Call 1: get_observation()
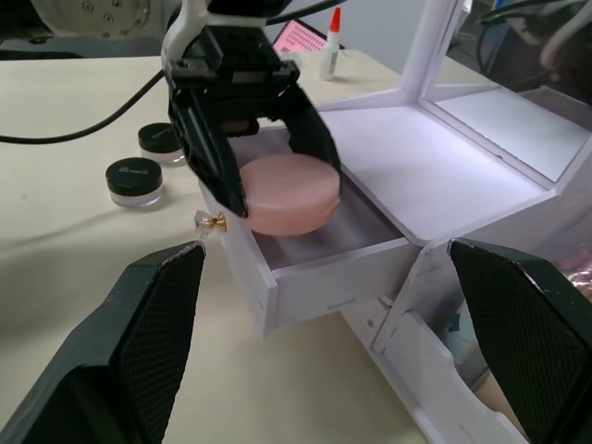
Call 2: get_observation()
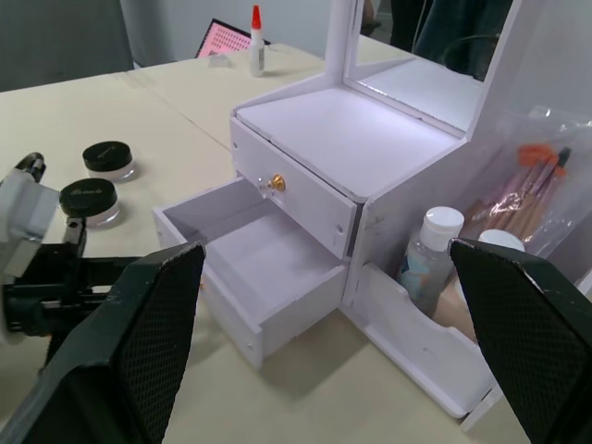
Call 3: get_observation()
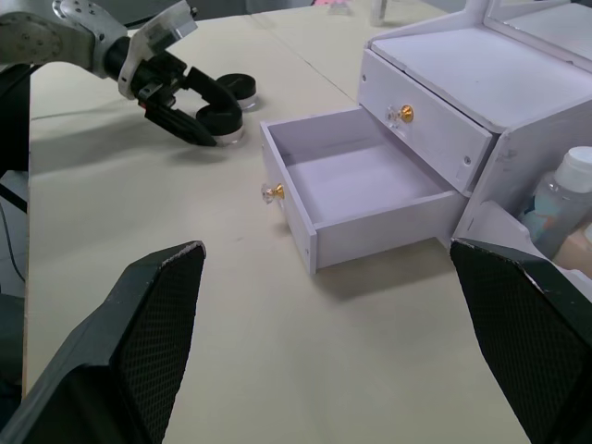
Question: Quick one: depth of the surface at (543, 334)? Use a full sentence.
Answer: In this image, the depth of the surface at (543, 334) is roughly 67 mm.

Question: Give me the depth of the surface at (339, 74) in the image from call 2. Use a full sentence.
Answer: The z-distance from the camera to the surface at (339, 74) in the image from call 2 is 375 mm.

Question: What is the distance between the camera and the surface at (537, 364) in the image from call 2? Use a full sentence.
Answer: From the lens, the surface at (537, 364) in the image from call 2 is about 69 mm away.

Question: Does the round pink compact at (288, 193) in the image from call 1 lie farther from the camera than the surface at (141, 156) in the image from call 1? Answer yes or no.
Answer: No

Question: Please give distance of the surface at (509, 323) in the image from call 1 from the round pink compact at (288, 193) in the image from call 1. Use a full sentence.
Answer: The 3D distance between the surface at (509, 323) in the image from call 1 and the round pink compact at (288, 193) in the image from call 1 comes to 112 mm.

